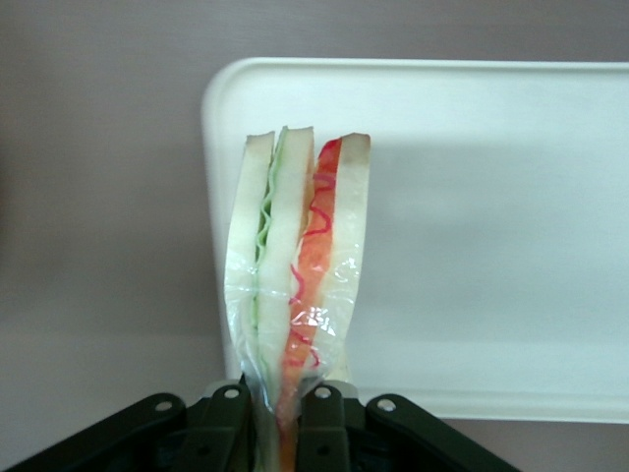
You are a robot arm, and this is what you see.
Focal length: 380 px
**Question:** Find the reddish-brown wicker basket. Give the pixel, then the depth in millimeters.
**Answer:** Reddish-brown wicker basket not found.

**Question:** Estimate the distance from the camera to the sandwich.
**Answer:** Roughly 122 millimetres.

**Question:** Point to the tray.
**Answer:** (491, 246)

